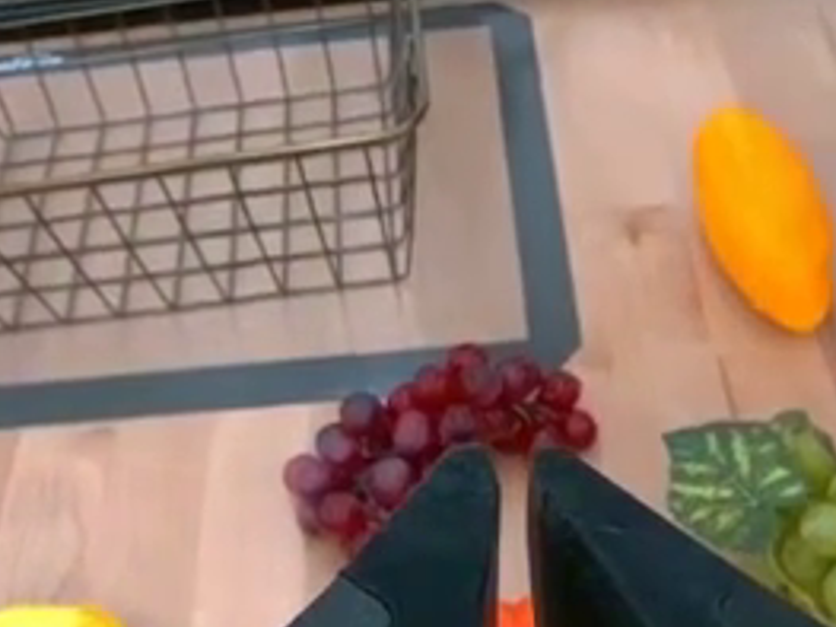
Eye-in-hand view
- Give the position of the yellow mango in the camera frame (x forward, y left, z up), in cm.
= (45.5, -15.3, 4.7)
